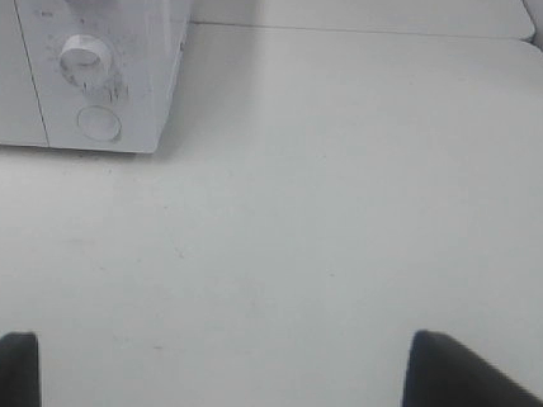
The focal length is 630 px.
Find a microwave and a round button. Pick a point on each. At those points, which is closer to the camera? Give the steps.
Microwave: pixel (26, 39), depth ~ 46.5 cm
Round button: pixel (99, 123), depth ~ 51.6 cm
Comparison: 46.5 < 51.6
Closer to the camera: microwave
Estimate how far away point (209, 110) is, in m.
0.607
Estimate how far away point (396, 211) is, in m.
0.520
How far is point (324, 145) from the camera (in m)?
0.575
